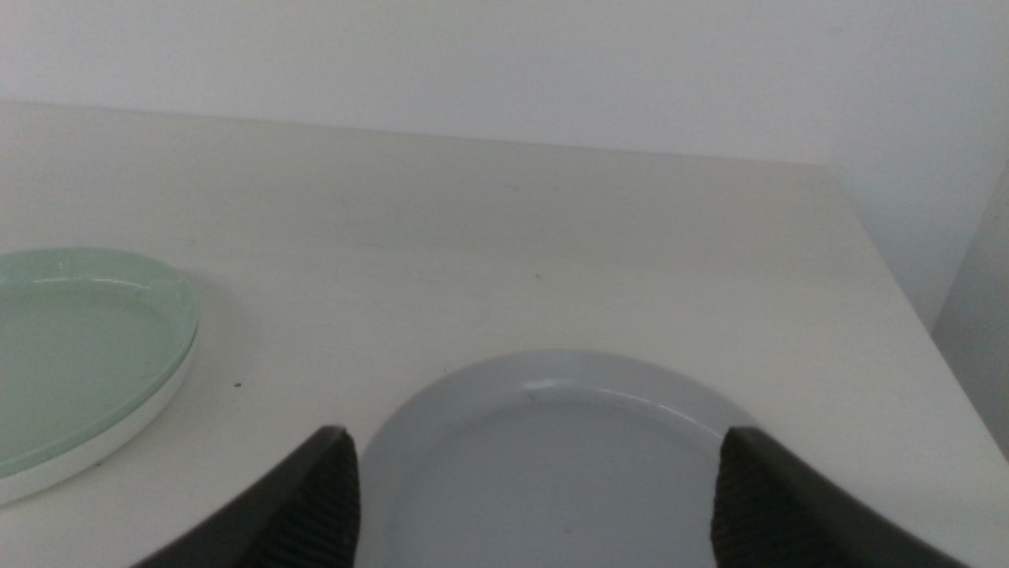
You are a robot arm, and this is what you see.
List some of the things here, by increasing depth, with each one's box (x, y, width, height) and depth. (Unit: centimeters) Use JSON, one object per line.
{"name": "gray plate", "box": [358, 350, 396, 218], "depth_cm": 31.1}
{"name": "green plate", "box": [0, 248, 199, 232], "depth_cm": 37.7}

